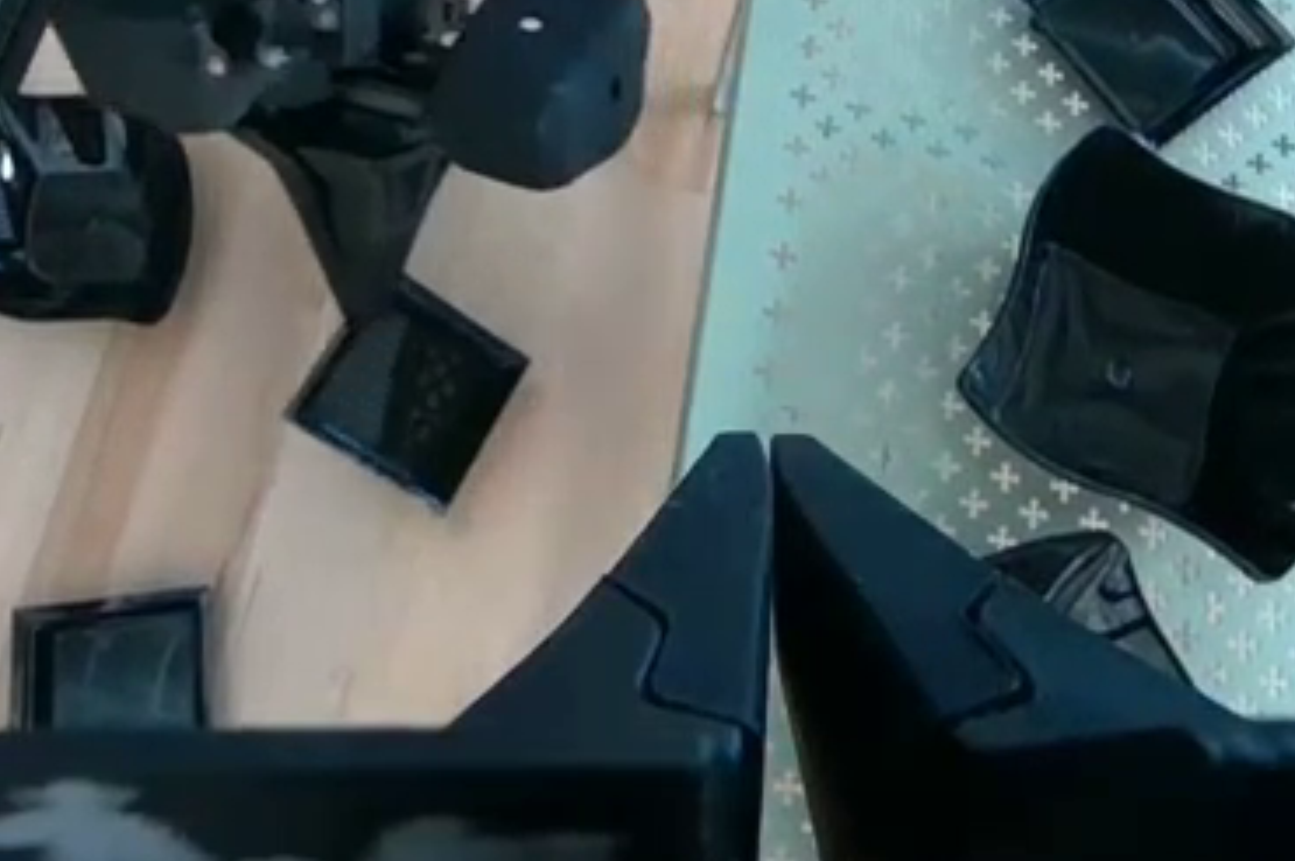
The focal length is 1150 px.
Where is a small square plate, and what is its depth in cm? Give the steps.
Pixel: (110, 656)
Edges: (14, 661), (203, 657)
Span in the image = √((203 − 14)² + (661 − 657)²) = 189 px
Physical span ≈ 5.9 cm
Depth = focal length × physical span / span in the image = 1150 × 5.9 / 189 = 35.9 cm
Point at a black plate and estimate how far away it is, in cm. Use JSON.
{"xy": [1153, 22], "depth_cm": 32.5}
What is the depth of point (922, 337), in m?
0.297
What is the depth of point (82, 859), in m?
0.036
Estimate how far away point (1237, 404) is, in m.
0.289
